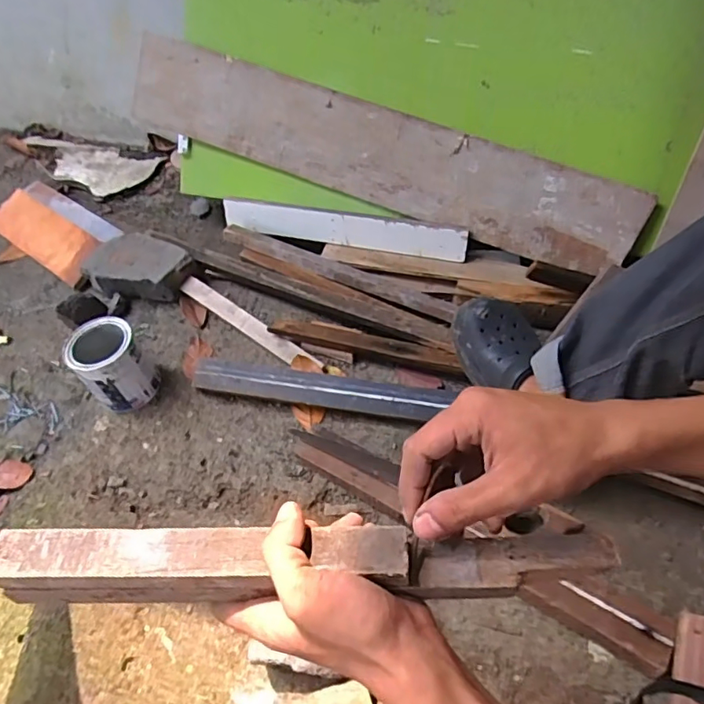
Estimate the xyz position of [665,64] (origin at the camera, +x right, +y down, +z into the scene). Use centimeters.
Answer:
(55.2, -50.7, 93.6)

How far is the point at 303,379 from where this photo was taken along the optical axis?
882 mm

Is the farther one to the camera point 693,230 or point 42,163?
point 42,163

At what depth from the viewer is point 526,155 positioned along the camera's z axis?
0.943 metres

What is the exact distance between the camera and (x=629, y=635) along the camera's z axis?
632 mm

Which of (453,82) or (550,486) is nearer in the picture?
(550,486)

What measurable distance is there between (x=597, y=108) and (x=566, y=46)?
12.5cm

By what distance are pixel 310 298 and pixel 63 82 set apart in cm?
91.9

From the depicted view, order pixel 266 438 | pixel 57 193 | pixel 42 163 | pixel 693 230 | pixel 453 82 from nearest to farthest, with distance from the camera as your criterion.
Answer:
pixel 693 230 < pixel 266 438 < pixel 453 82 < pixel 57 193 < pixel 42 163

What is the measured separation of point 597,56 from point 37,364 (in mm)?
1154

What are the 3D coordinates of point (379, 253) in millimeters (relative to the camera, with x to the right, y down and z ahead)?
(55, -195, 1052)

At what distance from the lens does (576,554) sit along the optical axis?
0.311m

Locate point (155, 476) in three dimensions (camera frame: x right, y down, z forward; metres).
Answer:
(-0.316, 0.200, 0.852)

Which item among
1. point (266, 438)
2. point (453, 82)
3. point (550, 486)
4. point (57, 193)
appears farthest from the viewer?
point (57, 193)

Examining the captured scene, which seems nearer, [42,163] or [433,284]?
[433,284]

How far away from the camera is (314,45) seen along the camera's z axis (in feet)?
3.304

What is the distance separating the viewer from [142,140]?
1.384m

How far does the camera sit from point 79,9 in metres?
1.219

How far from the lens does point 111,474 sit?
0.856 meters

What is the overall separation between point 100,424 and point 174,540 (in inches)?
26.89

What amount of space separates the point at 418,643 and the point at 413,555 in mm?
50

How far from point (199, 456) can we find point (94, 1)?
1.075m

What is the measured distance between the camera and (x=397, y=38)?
3.111 feet
